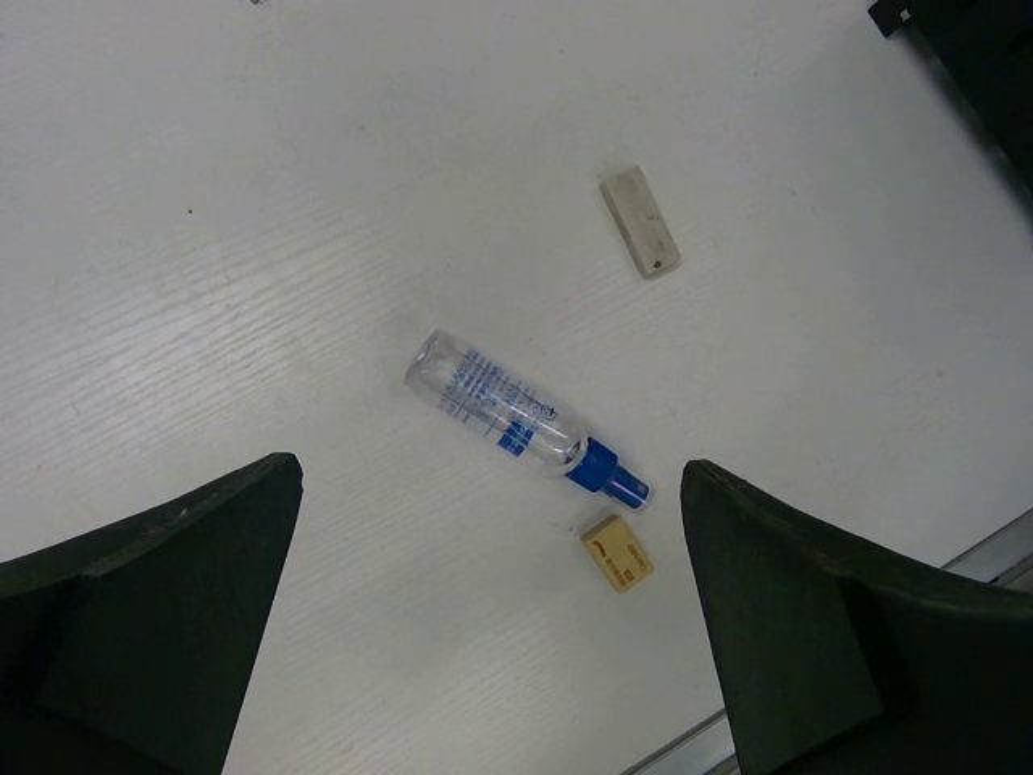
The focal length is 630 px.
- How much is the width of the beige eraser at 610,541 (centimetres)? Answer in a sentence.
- For the beige eraser at 610,541, the width is 2.2 cm.
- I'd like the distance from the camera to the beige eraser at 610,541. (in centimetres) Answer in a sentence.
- From the viewpoint of this photo, the beige eraser at 610,541 is 30.8 cm away.
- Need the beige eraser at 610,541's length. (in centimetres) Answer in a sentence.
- The longest measurement of the beige eraser at 610,541 is around 3.4 cm.
